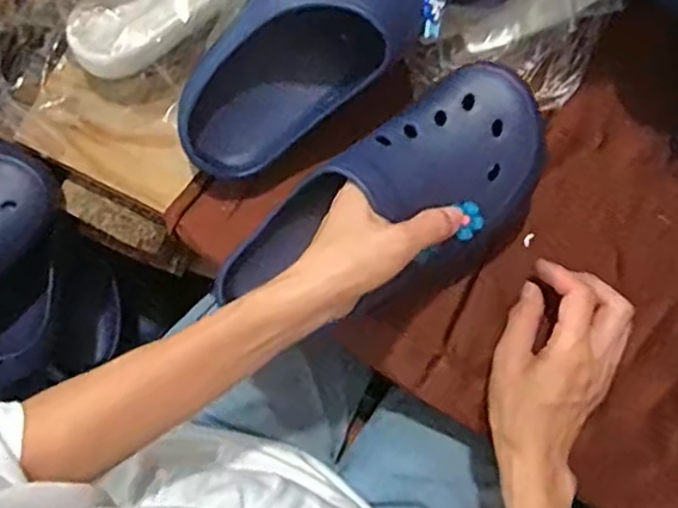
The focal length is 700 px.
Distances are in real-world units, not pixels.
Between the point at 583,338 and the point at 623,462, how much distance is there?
0.392 feet

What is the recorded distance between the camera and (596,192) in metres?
0.554

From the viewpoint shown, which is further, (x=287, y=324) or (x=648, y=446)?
(x=648, y=446)

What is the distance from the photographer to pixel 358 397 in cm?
68.4

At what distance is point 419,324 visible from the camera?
0.545 metres

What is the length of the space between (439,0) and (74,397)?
0.345 metres

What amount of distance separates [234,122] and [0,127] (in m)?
0.210

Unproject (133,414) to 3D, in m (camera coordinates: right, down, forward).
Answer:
(-0.122, 0.093, 0.417)

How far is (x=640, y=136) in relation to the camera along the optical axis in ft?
1.822

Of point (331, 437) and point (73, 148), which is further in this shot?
point (331, 437)

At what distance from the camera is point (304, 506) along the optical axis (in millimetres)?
547

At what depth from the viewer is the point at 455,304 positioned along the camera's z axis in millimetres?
541

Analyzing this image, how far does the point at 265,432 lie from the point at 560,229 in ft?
1.001

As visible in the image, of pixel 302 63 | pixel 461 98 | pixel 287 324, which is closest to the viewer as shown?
pixel 287 324

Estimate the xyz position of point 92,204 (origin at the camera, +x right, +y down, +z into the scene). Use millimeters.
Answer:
(-212, -43, 585)

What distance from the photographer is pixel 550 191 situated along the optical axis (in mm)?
553

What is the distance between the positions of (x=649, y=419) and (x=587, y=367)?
3.98 inches

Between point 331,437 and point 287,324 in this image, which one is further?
point 331,437

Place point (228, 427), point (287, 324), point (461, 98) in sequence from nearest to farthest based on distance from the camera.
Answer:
point (287, 324) < point (461, 98) < point (228, 427)

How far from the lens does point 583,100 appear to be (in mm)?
556

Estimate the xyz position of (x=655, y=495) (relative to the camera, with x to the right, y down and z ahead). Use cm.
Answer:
(21.8, 16.4, 52.6)

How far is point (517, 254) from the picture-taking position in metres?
0.545

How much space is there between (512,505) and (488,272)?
0.160 metres
